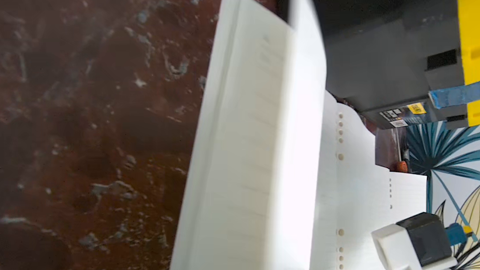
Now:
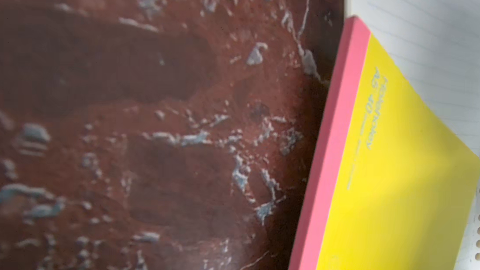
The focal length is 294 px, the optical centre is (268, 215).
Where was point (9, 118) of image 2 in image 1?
[126, 151]
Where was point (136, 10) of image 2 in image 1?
[176, 113]
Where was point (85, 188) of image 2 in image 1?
[148, 188]
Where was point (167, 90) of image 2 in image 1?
[185, 149]
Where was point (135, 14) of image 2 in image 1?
[176, 115]
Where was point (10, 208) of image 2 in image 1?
[120, 190]
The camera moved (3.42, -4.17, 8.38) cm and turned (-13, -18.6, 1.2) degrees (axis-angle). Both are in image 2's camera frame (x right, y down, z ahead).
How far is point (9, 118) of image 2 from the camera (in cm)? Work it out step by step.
Same point in image 1: (126, 151)
Lens distortion: small, but non-square pixels can throw off triangulation
Depth ≈ 6.4 cm
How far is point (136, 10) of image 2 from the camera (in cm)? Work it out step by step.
Same point in image 1: (176, 113)
Lens distortion: small, but non-square pixels can throw off triangulation
Depth ≈ 7.6 cm
